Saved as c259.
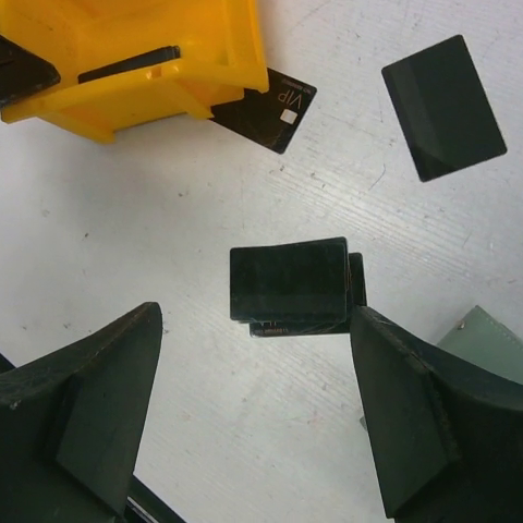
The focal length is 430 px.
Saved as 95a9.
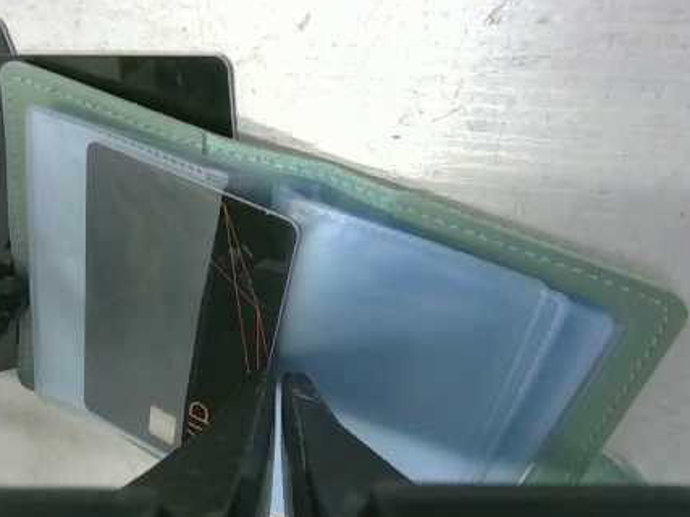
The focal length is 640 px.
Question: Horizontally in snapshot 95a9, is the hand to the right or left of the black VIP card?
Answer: Right.

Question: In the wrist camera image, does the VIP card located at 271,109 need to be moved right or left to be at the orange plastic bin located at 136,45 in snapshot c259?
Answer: Left.

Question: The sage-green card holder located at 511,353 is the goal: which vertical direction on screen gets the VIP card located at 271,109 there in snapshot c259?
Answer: Down.

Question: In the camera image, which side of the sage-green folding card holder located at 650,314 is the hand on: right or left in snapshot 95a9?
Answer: Left.

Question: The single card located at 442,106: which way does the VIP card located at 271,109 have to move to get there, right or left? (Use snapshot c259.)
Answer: Right.

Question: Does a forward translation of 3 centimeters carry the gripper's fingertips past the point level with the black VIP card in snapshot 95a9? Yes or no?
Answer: Yes.

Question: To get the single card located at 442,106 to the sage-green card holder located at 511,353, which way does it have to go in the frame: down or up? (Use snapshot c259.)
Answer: Down.

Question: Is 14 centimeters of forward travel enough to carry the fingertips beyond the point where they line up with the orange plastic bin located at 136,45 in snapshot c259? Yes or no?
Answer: No.

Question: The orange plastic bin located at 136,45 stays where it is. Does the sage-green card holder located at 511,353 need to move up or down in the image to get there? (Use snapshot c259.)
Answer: Up.

